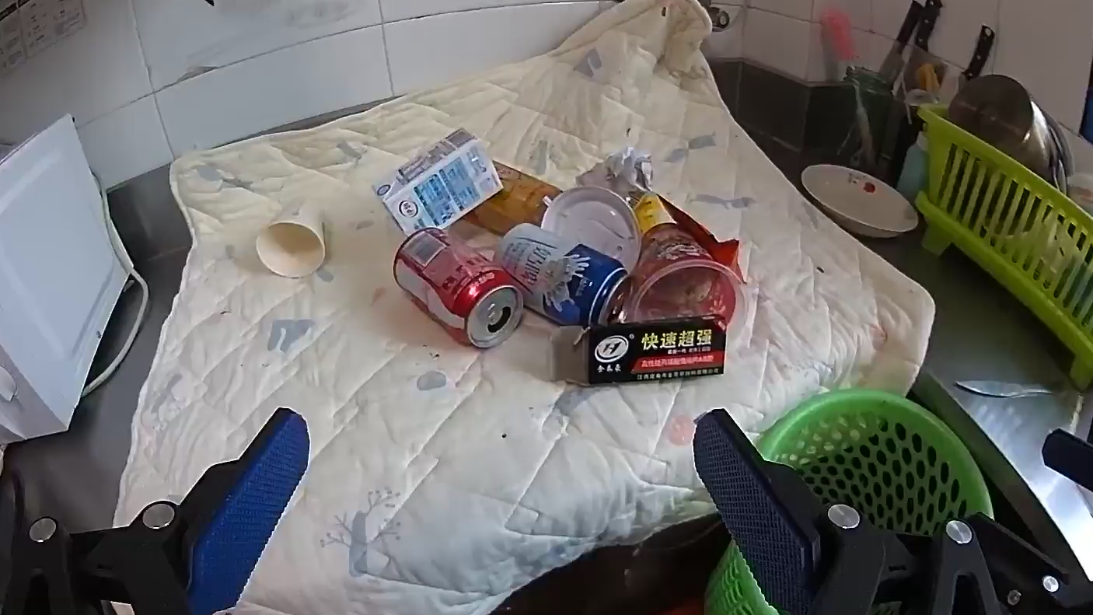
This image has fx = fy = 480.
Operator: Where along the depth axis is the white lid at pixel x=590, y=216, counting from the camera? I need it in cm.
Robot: 43.3 centimetres
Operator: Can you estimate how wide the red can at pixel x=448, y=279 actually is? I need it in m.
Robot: 0.063 metres
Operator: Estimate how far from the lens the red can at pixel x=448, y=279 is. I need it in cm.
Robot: 36.4 centimetres
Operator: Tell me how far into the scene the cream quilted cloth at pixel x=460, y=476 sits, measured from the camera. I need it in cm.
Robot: 29.3 centimetres
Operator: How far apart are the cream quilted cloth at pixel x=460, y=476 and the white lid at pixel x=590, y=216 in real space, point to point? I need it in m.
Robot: 0.256 metres
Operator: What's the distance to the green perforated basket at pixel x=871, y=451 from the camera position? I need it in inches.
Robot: 13.7 inches
